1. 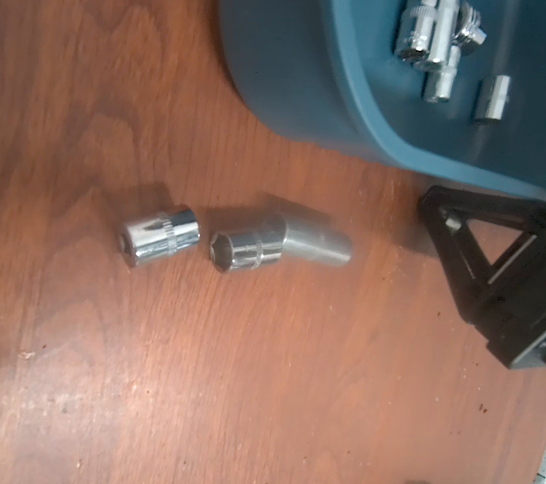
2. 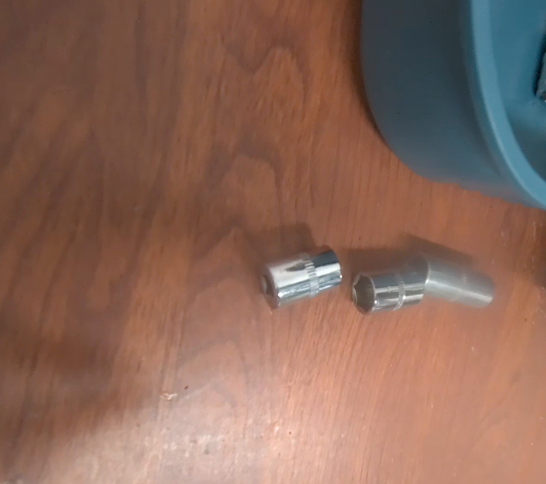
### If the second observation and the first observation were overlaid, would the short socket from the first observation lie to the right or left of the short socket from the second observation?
Left

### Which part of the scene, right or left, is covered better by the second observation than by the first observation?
Left

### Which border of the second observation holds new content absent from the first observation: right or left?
Left

